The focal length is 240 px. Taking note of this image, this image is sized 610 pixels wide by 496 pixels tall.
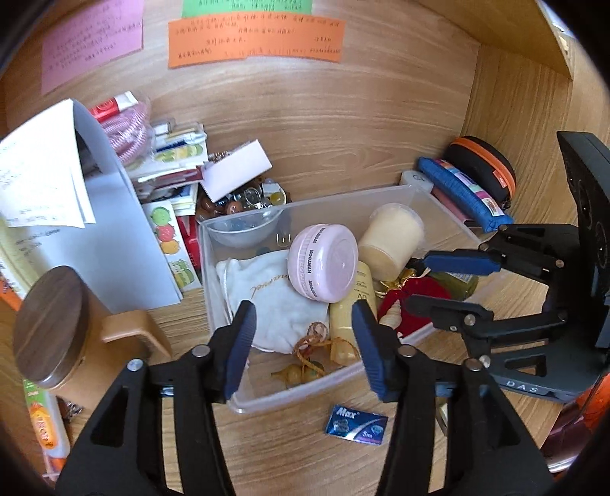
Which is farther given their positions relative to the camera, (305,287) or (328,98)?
(328,98)

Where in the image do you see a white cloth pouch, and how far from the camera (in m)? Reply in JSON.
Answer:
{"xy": [275, 294], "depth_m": 0.182}

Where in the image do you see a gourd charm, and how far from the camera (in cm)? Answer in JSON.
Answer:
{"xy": [304, 370], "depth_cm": 16.3}

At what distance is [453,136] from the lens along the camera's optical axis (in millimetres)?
383

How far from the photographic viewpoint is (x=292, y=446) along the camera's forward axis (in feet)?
0.430

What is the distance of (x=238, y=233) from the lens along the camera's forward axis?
224mm

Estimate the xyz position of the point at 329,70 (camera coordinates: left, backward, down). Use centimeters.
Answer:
(-3.1, -23.5, -22.5)

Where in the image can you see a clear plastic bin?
(297, 397)

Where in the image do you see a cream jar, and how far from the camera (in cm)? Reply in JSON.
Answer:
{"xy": [391, 237], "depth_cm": 21.7}

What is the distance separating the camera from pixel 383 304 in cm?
21.3

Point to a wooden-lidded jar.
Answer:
(50,324)

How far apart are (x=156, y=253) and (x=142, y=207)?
44mm

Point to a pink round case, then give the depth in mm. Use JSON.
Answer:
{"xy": [324, 263], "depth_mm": 159}

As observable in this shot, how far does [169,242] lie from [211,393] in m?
0.159

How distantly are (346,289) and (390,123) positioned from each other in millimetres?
290

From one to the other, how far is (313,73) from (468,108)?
35.3 centimetres

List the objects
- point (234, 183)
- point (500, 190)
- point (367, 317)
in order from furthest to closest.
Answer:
point (500, 190), point (234, 183), point (367, 317)

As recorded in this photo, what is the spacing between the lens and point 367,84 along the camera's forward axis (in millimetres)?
264

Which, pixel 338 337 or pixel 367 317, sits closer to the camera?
pixel 367 317

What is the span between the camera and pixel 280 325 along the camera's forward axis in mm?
166

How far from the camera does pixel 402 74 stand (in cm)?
26.4

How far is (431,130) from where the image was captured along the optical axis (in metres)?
0.357

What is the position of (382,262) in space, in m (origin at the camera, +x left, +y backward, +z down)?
(-0.075, -0.215, 0.015)
